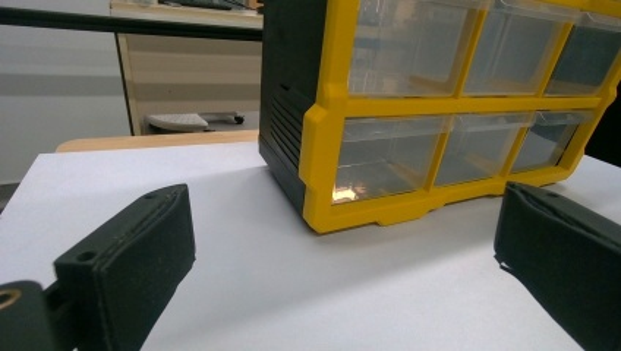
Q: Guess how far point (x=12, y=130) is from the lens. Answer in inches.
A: 47.1
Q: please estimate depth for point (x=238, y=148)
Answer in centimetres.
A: 43.0
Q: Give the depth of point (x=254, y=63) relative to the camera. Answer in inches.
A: 58.2
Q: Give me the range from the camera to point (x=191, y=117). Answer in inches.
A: 63.6
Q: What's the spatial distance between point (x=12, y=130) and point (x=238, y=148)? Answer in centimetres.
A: 129.1
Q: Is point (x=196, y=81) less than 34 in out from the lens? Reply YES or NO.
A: NO
